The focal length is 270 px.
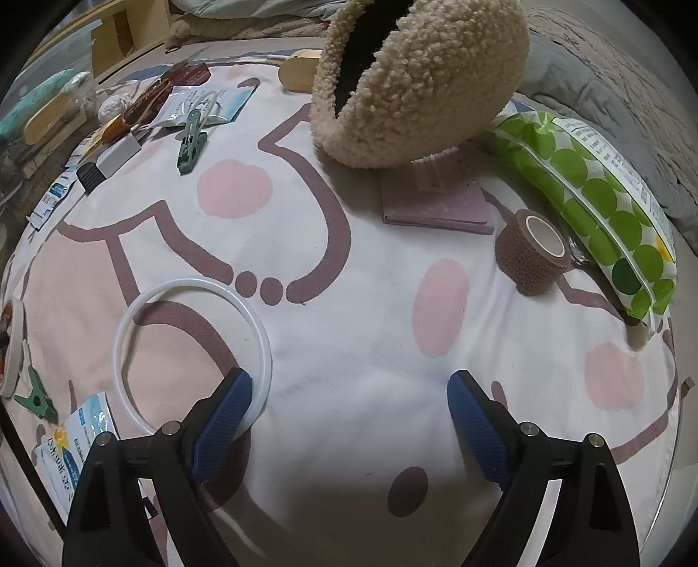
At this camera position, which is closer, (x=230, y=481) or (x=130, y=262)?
(x=230, y=481)

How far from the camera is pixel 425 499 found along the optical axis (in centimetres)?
9.2

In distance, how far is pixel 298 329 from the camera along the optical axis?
0.398 feet

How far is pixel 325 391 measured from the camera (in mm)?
110

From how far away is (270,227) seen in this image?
5.69 inches

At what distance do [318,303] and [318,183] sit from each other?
0.08 meters

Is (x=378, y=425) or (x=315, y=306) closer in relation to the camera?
(x=378, y=425)

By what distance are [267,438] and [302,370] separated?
3.5 cm

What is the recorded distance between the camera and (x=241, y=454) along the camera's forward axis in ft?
0.31

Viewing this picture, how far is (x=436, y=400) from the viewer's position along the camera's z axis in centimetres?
11.1

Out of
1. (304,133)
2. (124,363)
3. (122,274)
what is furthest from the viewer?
(304,133)

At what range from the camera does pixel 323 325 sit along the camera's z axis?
0.402ft

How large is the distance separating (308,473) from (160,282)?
127mm

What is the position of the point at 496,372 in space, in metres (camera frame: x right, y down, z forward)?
(0.072, 0.036, 0.117)

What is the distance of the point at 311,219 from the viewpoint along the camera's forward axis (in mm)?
148

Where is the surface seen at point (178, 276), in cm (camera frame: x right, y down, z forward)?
(-9.7, -1.4, 12.8)

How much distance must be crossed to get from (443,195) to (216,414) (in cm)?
17.1
